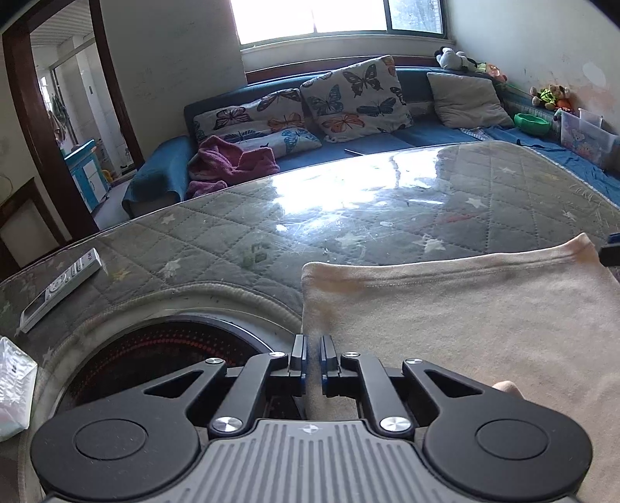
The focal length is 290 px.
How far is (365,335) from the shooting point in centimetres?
16.5

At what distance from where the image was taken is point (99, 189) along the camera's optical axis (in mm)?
2393

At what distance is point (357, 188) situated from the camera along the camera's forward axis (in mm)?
321

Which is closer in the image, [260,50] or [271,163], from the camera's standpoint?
[271,163]

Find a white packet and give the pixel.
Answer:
[12, 391]

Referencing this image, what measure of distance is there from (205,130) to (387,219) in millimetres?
1431

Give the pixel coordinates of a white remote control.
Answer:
(62, 286)

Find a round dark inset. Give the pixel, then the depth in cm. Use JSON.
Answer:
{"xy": [162, 360], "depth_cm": 18.6}

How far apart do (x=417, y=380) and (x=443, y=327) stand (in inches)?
3.95

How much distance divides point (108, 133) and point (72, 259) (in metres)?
3.91

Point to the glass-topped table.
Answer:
(271, 231)

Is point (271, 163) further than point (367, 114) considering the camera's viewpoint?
No

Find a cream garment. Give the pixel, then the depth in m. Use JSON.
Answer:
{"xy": [465, 321], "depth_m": 0.167}

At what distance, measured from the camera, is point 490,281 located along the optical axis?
185 mm

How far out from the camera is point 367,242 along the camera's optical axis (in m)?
0.25

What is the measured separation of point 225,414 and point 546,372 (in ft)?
0.59

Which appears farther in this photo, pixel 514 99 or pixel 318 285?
pixel 514 99

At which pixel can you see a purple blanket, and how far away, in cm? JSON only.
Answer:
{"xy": [232, 163], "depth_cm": 119.3}

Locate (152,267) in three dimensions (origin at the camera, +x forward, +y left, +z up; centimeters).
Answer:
(27.2, 16.9, 0.5)

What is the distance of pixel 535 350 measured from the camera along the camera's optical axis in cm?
13.7

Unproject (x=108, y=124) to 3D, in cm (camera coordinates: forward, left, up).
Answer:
(276.5, 274.7, 199.5)

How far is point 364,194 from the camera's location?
30.9cm

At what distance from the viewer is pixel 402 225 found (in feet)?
0.85
